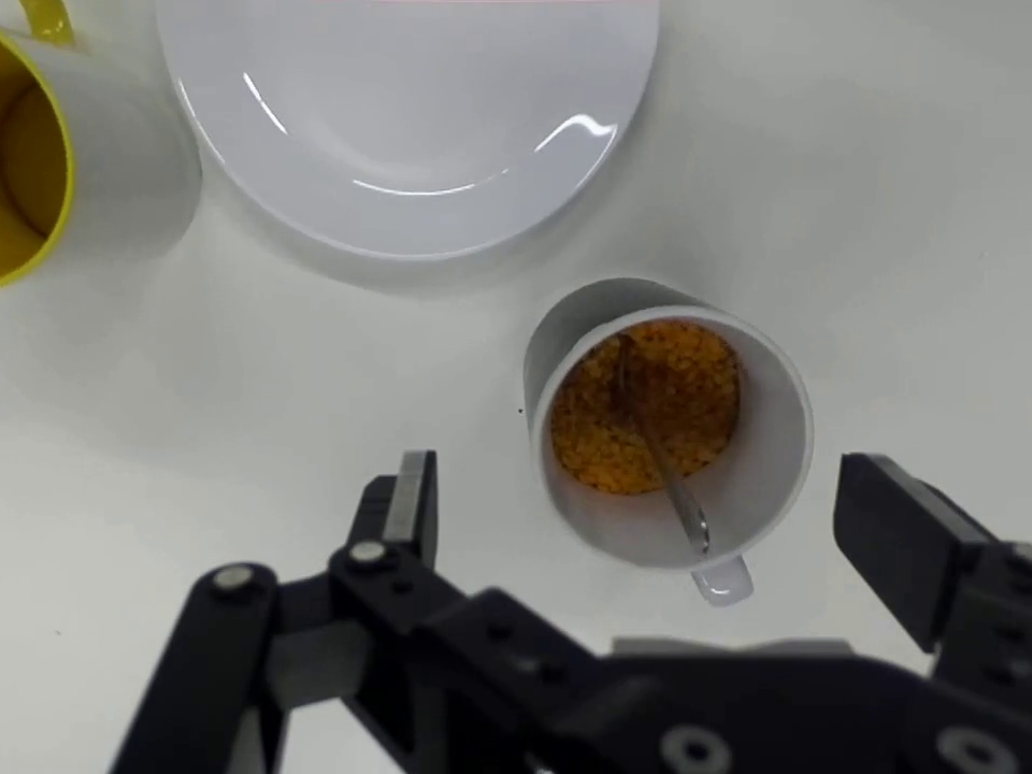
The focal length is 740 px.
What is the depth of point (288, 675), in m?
0.11
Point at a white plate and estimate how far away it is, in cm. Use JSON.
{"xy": [411, 122], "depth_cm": 29.8}
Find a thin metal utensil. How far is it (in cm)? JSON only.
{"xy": [626, 401], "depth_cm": 28.3}
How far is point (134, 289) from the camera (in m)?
0.32
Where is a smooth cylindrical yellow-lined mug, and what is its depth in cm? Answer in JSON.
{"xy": [5, 162], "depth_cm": 29.8}
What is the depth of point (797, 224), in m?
0.31
